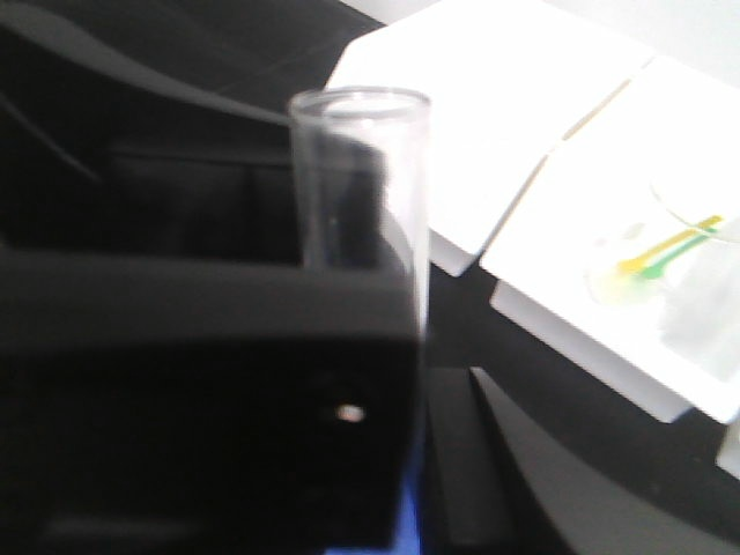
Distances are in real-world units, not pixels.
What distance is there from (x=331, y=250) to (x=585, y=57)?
0.453 m

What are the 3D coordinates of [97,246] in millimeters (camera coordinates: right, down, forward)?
(-57, -3, 122)

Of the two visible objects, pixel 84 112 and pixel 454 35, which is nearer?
pixel 84 112

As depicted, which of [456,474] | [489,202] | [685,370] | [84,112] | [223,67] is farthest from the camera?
[223,67]

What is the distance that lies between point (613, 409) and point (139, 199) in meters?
0.337

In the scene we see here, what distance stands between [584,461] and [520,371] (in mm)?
64

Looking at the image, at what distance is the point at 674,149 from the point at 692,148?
0.47 inches

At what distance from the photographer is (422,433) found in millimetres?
93

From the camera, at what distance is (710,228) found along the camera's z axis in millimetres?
340

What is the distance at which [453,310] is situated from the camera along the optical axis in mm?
402

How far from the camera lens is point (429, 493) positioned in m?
0.085

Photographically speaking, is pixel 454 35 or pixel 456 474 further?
pixel 454 35

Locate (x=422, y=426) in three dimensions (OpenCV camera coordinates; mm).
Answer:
(9, 27, 94)

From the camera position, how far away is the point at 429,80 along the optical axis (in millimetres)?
481

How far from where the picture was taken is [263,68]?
575 mm

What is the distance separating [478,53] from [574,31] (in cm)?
8.1

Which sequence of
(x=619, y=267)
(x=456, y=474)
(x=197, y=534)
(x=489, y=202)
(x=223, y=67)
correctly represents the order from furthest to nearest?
1. (x=223, y=67)
2. (x=619, y=267)
3. (x=489, y=202)
4. (x=456, y=474)
5. (x=197, y=534)

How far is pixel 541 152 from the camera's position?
1.160 ft

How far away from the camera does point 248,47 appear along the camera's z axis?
0.597m

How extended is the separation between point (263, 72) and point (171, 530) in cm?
56.1

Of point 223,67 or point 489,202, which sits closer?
point 489,202

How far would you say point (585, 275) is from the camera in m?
0.424

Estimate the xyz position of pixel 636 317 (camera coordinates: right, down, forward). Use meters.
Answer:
(0.188, 0.040, 0.410)
